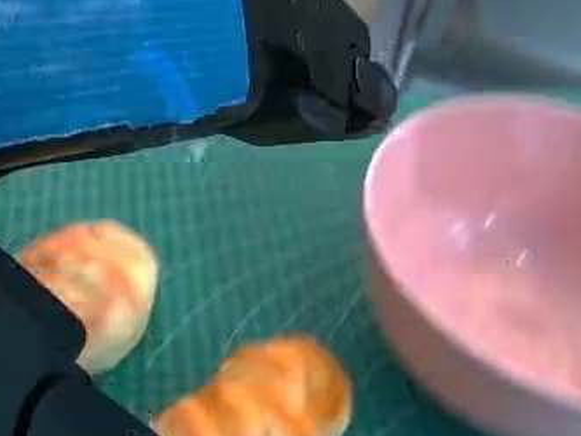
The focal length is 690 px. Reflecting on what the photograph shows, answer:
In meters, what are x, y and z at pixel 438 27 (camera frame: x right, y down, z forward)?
(0.249, -0.321, 1.165)

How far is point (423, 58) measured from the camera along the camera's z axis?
1234 millimetres

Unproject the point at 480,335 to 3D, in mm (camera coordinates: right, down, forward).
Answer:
(100, 62, 365)

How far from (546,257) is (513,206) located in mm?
34

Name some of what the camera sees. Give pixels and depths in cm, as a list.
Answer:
- small round bun (95, 286): 31.3 cm

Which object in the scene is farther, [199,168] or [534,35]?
[534,35]

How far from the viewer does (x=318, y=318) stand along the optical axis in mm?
372

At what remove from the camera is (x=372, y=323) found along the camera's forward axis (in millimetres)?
375

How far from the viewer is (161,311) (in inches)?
14.25

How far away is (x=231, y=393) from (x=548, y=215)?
0.207 meters

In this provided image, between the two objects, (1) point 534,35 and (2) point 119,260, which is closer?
(2) point 119,260

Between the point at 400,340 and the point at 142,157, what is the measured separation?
0.745 feet

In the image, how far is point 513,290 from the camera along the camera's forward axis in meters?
0.387

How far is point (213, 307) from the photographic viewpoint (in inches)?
14.47

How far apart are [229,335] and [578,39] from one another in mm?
859

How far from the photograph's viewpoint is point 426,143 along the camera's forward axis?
1.170 ft

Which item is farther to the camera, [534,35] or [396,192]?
[534,35]

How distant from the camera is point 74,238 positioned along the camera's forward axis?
0.331 meters
